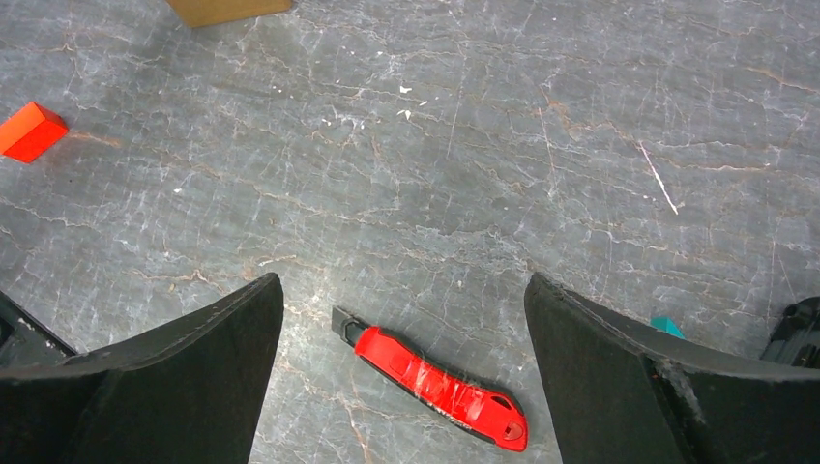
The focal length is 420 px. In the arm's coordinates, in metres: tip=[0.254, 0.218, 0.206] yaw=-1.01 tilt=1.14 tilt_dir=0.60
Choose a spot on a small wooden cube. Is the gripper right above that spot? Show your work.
Small wooden cube: at (35, 128)
Going straight down, the gripper lands at: (425, 313)
Gap right in the image: about -0.354 m
Gap up in the image: about 0.167 m
Image right, in the arm's axes = (cos(yaw), sin(yaw)) = (cos(-1.01), sin(-1.01)) = (0.532, -0.847)
Image up, in the arm's axes = (-sin(yaw), cos(yaw)) = (0.847, 0.532)
Move = gap right * image right + gap up * image up = -0.354 * (0.532, -0.847) + 0.167 * (0.847, 0.532) = (-0.047, 0.389) m
Target = tip + move = (0.254, 0.218) + (-0.047, 0.389) = (0.207, 0.607) m
Distance to move = sqrt((-0.047)^2 + 0.389^2) = 0.392 m
Lined up (within 0.02 m)? 0.392 >= 0.02, so no
